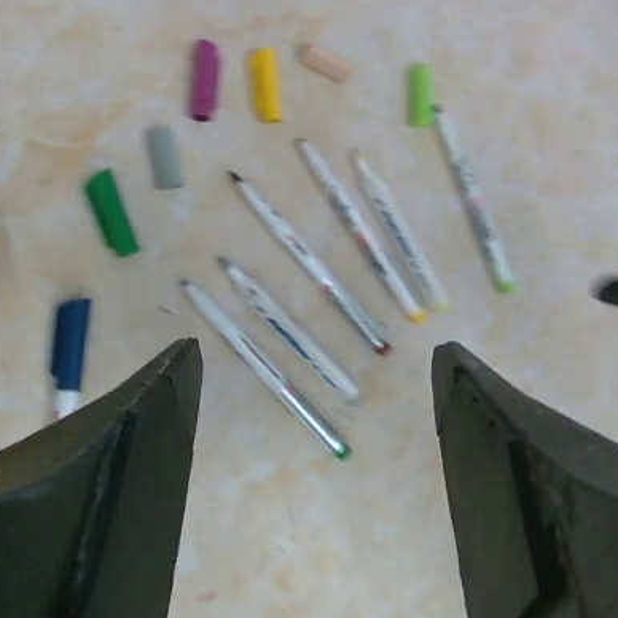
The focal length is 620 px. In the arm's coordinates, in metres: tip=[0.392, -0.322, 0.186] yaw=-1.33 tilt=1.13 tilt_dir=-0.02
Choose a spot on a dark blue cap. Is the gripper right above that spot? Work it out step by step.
Dark blue cap: pixel (72, 312)
Where the gripper would land: (152, 379)
Gap right in the picture ≈ -0.039 m
Gap up in the picture ≈ 0.028 m
Picture right, in the arm's axes = (cos(yaw), sin(yaw)) = (cos(-1.33), sin(-1.33)) = (0.238, -0.971)
Picture up, in the arm's axes = (-sin(yaw), cos(yaw)) = (0.971, 0.238)
Move = gap right × picture right + gap up × picture up = -0.039 × (0.238, -0.971) + 0.028 × (0.971, 0.238) = (0.018, 0.045) m
New position = tip + move = (0.392, -0.322) + (0.018, 0.045) = (0.410, -0.277) m
Distance to move = √(0.018² + 0.045²) = 0.048 m
Lined up (within 0.02 m)? 0.048 ≥ 0.02, so no
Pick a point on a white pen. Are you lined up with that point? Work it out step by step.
White pen: pixel (246, 348)
Where the gripper would land: (152, 379)
Gap right in the picture ≈ 0.045 m
Gap up in the picture ≈ 0.017 m
Picture right, in the arm's axes = (cos(yaw), sin(yaw)) = (cos(-1.33), sin(-1.33)) = (0.238, -0.971)
Picture up, in the arm's axes = (-sin(yaw), cos(yaw)) = (0.971, 0.238)
Move = gap right × picture right + gap up × picture up = 0.045 × (0.238, -0.971) + 0.017 × (0.971, 0.238) = (0.027, -0.040) m
New position = tip + move = (0.392, -0.322) + (0.027, -0.040) = (0.419, -0.362) m
Distance to move = √(0.027² + (-0.040)²) = 0.048 m
Lined up (within 0.02 m)? 0.048 ≥ 0.02, so no
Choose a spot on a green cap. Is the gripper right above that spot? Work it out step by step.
Green cap: pixel (104, 196)
Where the gripper would land: (152, 379)
Gap right in the picture ≈ -0.030 m
Gap up in the picture ≈ 0.085 m
Picture right, in the arm's axes = (cos(yaw), sin(yaw)) = (cos(-1.33), sin(-1.33)) = (0.238, -0.971)
Picture up, in the arm's axes = (-sin(yaw), cos(yaw)) = (0.971, 0.238)
Move = gap right × picture right + gap up × picture up = -0.030 × (0.238, -0.971) + 0.085 × (0.971, 0.238) = (0.075, 0.049) m
New position = tip + move = (0.392, -0.322) + (0.075, 0.049) = (0.467, -0.273) m
Distance to move = √(0.075² + 0.049²) = 0.090 m
Lined up (within 0.02 m)? 0.090 ≥ 0.02, so no
